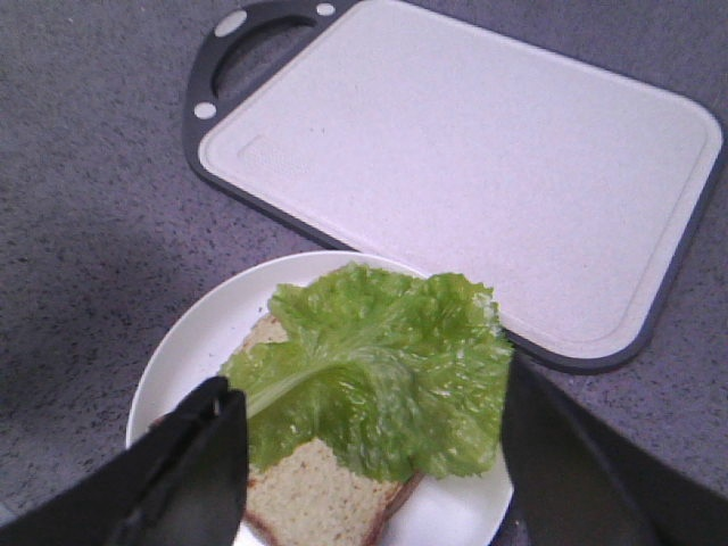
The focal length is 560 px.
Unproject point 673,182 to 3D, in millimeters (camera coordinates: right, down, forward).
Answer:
(204, -50, 367)

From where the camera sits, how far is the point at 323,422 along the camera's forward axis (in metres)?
0.25

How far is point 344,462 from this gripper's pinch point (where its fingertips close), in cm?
14.5

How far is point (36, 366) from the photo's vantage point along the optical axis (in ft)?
1.00

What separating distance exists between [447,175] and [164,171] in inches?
7.71

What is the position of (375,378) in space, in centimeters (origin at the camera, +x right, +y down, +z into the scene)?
(0.7, 5.2, 24.7)

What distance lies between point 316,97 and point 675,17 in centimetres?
32.3

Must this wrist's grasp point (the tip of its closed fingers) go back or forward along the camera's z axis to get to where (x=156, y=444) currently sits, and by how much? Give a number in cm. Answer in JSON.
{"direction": "back", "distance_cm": 3.0}

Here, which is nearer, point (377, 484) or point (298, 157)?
point (377, 484)

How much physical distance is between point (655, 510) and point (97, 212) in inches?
14.73

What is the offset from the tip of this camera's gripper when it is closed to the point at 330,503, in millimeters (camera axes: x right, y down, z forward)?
(-16, 72, 125)

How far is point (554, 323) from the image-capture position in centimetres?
30.9

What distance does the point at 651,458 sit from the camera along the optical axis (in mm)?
79

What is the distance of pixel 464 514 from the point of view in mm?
244

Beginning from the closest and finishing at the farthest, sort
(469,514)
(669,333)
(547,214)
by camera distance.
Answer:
(469,514) → (669,333) → (547,214)

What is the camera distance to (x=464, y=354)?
0.25 m

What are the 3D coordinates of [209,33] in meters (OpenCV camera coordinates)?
(-0.119, -0.179, 0.445)

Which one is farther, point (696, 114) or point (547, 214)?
point (696, 114)

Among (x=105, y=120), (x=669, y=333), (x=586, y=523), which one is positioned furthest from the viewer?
(x=105, y=120)

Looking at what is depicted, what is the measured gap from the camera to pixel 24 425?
0.29 metres

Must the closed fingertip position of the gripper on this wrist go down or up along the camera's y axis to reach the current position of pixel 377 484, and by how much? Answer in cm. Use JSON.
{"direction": "down", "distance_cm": 6.6}

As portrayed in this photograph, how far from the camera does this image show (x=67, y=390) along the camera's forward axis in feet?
0.98

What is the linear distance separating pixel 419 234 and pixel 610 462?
27.4 centimetres

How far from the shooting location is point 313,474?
0.25m

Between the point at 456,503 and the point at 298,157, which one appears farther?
the point at 298,157

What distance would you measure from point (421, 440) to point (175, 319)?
0.533 ft

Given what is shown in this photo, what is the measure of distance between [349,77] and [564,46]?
0.18 meters
